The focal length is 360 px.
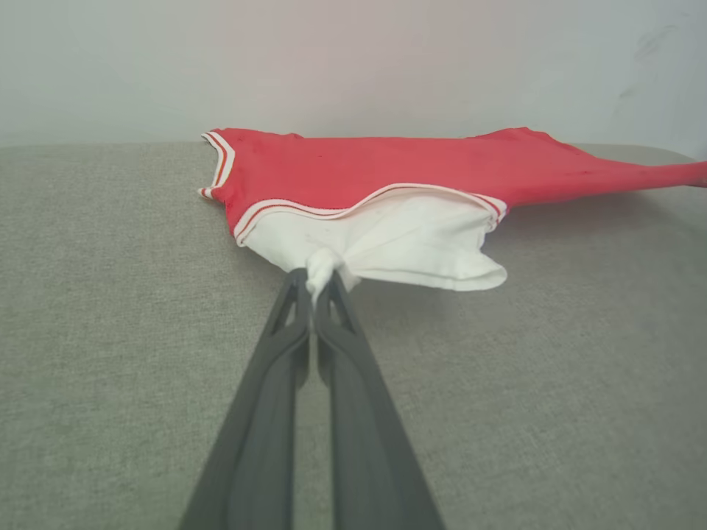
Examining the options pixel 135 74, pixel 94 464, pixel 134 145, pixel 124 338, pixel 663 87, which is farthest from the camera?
pixel 663 87

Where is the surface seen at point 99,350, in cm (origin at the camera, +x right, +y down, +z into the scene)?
(-12.2, 4.2, 16.4)

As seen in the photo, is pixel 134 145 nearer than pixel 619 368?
No

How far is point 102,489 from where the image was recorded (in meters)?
0.129

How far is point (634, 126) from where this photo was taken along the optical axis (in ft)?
2.577

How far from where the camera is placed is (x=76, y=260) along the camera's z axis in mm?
199

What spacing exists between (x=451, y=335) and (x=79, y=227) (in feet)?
0.797

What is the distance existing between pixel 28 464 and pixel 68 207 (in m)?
0.174

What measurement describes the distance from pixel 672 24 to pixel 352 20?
594 millimetres

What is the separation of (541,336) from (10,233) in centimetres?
33.4

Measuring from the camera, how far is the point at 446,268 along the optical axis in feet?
0.533

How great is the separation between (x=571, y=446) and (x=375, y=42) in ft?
1.686

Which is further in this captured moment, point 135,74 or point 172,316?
point 135,74

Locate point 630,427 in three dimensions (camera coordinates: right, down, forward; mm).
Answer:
(143, 84, 194)

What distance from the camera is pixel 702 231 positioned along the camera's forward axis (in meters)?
0.354

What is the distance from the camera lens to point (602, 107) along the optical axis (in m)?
0.717

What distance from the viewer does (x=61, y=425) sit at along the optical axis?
0.458ft

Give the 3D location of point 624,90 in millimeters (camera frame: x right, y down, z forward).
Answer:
(522, -338, 700)

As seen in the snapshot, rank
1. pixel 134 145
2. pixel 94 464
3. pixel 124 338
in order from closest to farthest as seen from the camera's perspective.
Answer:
pixel 94 464, pixel 124 338, pixel 134 145

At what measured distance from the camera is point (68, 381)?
152 millimetres

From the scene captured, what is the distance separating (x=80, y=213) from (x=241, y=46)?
1.085ft

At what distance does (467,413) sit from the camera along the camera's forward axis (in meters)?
0.180

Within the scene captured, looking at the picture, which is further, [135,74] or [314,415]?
[135,74]
